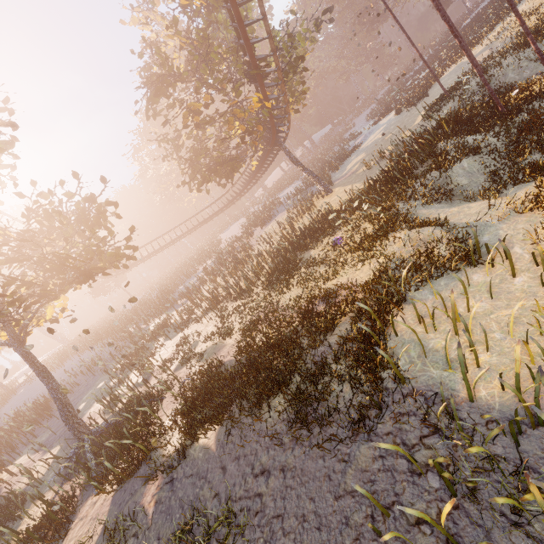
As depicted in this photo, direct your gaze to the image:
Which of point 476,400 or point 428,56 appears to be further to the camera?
point 428,56

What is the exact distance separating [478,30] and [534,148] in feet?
98.2

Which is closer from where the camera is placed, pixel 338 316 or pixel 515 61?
pixel 338 316

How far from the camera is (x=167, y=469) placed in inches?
321

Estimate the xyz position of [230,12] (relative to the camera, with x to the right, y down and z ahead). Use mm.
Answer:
(-2358, -14850, 15555)

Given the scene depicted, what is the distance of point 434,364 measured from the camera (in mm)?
5703

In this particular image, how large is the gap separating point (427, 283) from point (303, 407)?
16.8 ft

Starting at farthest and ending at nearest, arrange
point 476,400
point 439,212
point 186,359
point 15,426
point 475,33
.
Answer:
point 475,33 → point 15,426 → point 186,359 → point 439,212 → point 476,400

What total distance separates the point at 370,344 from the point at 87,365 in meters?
25.6

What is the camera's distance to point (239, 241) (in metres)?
32.5

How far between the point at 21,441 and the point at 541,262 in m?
25.8

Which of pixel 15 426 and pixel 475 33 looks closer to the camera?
pixel 15 426

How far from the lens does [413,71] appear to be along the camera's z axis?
1874 inches

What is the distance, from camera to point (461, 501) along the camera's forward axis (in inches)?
145

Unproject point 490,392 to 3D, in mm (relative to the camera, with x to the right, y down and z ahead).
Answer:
(3778, 2076, 4695)

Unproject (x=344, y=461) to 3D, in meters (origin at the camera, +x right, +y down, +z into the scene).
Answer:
(1.32, 3.42, 4.93)

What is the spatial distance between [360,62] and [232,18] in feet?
260

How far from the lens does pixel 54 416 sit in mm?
16938

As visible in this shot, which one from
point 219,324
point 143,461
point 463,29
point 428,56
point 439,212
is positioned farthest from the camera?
point 428,56

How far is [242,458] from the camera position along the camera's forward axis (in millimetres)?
6746

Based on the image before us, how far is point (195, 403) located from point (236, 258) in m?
14.9

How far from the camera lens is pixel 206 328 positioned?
1645 cm

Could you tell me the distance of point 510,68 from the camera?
1603 centimetres
